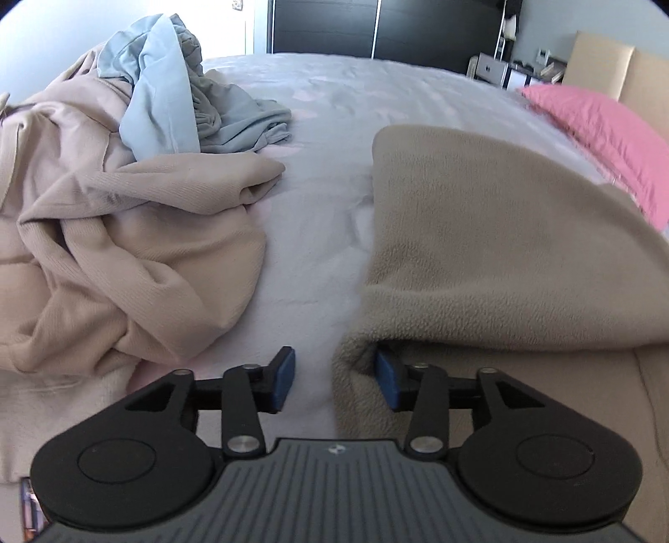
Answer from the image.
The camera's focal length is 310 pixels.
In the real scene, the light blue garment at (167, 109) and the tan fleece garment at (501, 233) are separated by 30.0 centimeters, point to point.
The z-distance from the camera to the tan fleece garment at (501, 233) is 18.4 centimeters.
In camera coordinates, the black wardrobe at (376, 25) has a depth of 161.6 centimeters.
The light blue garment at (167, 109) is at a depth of 22.8 centimeters.
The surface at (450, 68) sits 179.4 centimeters from the camera.
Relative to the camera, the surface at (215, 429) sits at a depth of 13.4 centimeters.
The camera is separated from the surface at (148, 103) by 22.3 centimeters.
